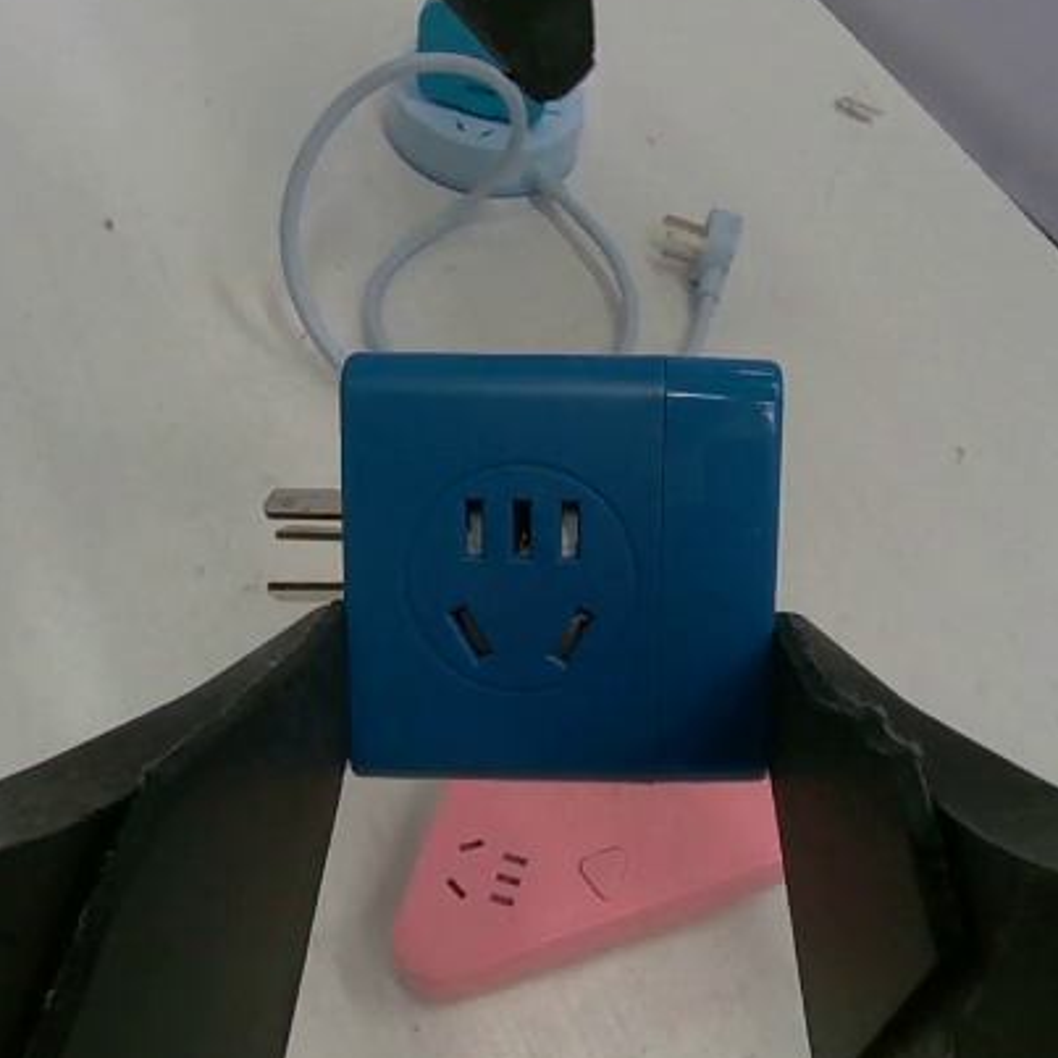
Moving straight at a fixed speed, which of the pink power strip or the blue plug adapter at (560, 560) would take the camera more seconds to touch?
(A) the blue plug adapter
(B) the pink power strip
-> (B)
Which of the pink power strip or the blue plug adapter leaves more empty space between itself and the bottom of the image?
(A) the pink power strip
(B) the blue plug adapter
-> (B)
